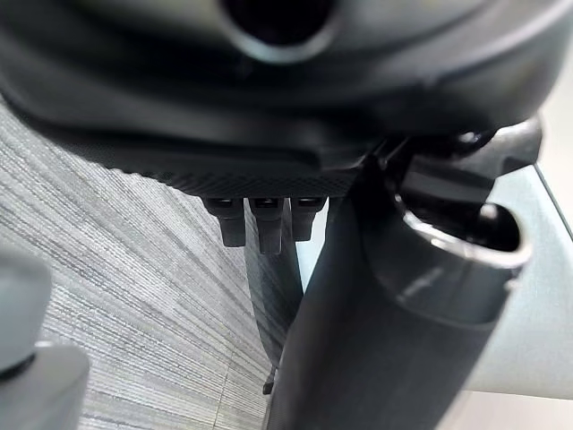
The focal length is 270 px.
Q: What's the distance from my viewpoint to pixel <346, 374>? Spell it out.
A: Three inches.
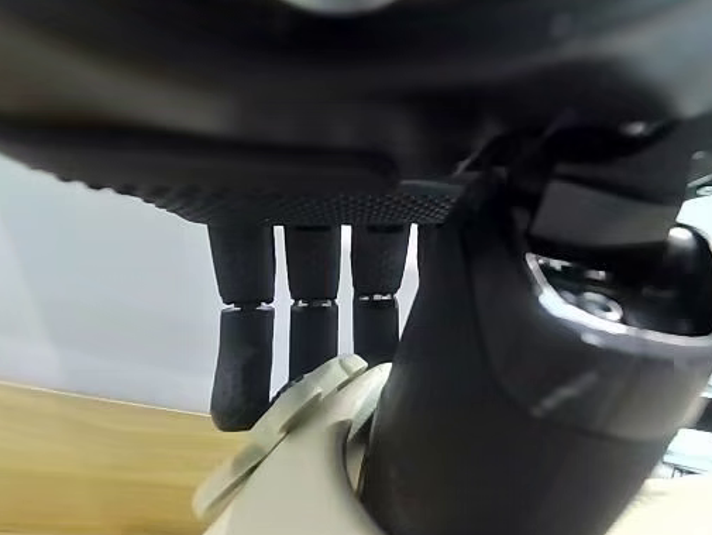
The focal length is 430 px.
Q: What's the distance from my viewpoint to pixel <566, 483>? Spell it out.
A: Two inches.
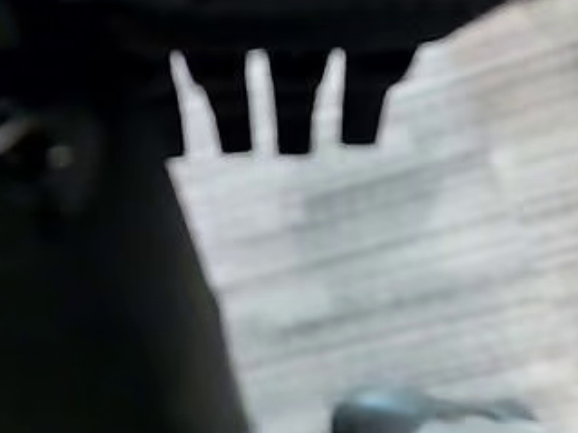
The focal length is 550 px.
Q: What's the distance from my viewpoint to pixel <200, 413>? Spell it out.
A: Four inches.
